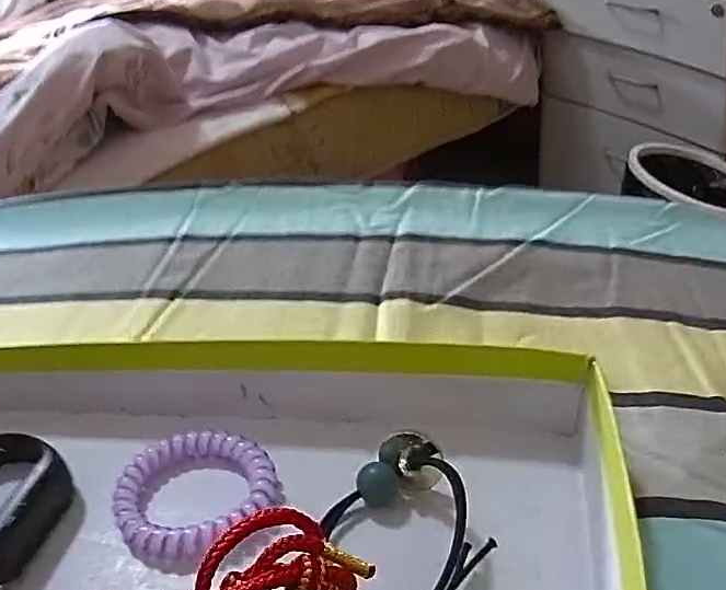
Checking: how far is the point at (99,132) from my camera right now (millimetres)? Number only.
791
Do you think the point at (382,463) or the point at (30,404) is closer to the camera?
point at (382,463)
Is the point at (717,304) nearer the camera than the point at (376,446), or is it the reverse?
point at (376,446)
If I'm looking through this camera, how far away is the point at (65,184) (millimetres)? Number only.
751
